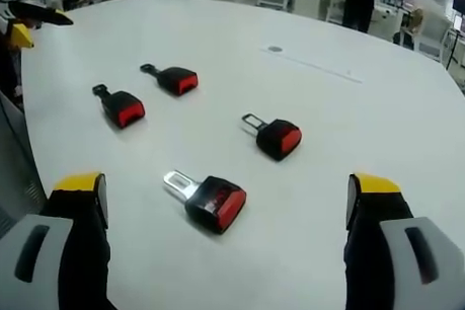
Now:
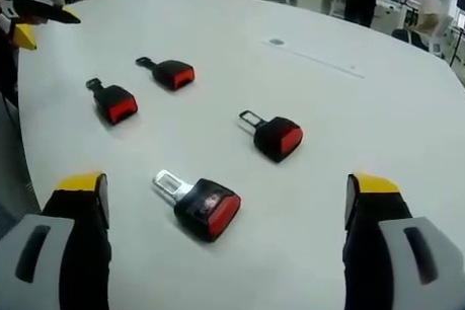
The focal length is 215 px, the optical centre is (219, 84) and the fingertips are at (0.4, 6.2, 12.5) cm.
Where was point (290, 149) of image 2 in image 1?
[290, 149]
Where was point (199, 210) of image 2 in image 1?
[209, 204]
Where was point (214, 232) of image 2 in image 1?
[222, 225]
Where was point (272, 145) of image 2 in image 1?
[273, 145]
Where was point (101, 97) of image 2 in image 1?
[109, 103]
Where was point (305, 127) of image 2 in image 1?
[303, 128]
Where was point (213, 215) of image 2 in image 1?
[222, 208]
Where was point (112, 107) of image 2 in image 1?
[121, 112]
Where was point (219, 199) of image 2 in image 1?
[227, 193]
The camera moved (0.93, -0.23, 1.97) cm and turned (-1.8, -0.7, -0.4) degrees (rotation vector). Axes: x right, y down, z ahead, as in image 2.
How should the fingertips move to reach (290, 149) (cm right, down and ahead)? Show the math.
Same point in image 1: (290, 149)
Lens distortion: small
Corrected for the turn = (290, 149) rotated by (1.8, 0.7, 0.4) degrees = (292, 142)
Parallax in y = 142 - 149 = -7 px, too small to triangulate
Estimated depth ≈ 25.4 cm
Right of the camera ≈ 9.0 cm
Down from the camera ≈ 8.3 cm
From the fingertips = (right, down, depth) - fingertips = (9.0, 8.3, 25.4) - (0.4, 6.2, 12.5) = (8.6, 2.1, 12.9) cm
Between the fingers? no
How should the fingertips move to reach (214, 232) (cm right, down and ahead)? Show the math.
Same point in image 1: (222, 225)
Lens distortion: too large to triangulate
Estimated depth ≈ 15.6 cm
Right of the camera ≈ -0.4 cm
Down from the camera ≈ 13.0 cm
From the fingertips = (right, down, depth) - fingertips = (-0.4, 13.0, 15.6) - (0.4, 6.2, 12.5) = (-0.8, 6.8, 3.1) cm
Between the fingers? no
